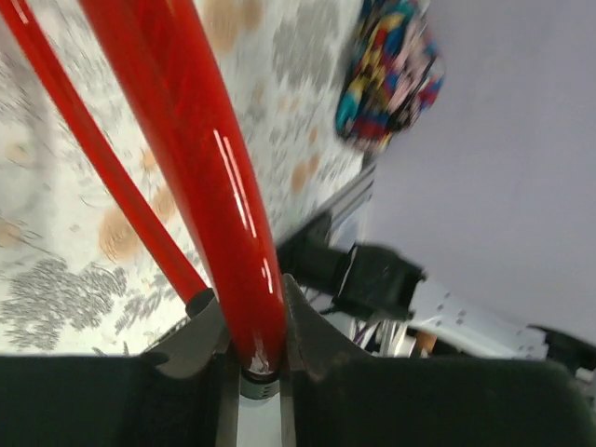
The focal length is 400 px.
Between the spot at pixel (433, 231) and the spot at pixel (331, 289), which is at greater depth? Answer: Looks like the spot at pixel (433, 231).
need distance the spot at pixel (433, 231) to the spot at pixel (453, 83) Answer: About 26.4 centimetres, straight-line.
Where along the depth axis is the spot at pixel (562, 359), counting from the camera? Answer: About 50.6 centimetres from the camera.
